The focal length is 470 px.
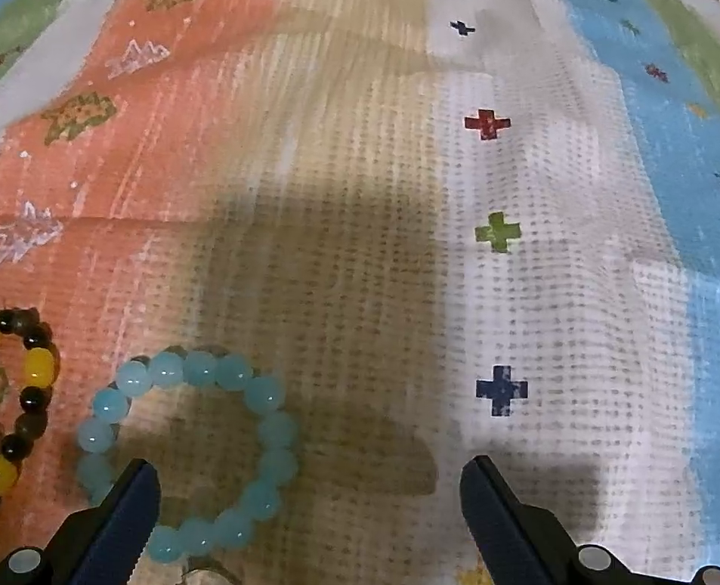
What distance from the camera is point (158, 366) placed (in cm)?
13.6

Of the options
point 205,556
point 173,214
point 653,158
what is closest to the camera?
point 205,556

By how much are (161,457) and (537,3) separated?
0.351 meters

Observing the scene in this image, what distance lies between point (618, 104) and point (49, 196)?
281 mm

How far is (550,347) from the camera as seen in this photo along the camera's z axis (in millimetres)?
143

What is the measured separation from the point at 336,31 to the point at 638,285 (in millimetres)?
198

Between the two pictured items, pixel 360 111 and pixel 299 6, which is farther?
pixel 299 6

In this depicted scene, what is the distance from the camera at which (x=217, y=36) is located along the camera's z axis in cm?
23.1

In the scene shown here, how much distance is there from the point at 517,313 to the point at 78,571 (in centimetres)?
14.2

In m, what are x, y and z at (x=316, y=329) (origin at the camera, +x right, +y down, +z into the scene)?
(-0.014, 0.011, 0.146)

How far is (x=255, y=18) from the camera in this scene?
24.0cm

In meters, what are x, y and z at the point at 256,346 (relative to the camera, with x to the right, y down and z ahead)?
(-0.032, 0.017, 0.142)

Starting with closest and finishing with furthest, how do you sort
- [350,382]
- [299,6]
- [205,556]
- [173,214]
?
1. [205,556]
2. [350,382]
3. [173,214]
4. [299,6]

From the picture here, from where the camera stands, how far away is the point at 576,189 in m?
0.174

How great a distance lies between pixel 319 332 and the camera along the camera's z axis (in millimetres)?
145

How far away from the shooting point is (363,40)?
0.747ft

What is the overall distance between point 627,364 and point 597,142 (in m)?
0.107

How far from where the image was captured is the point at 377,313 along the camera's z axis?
149mm

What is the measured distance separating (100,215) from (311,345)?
0.347ft

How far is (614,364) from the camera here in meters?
0.139

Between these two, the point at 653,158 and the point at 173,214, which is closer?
the point at 173,214

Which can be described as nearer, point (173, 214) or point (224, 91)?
point (173, 214)

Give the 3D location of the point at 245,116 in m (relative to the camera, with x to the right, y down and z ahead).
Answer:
(-0.049, -0.079, 0.192)
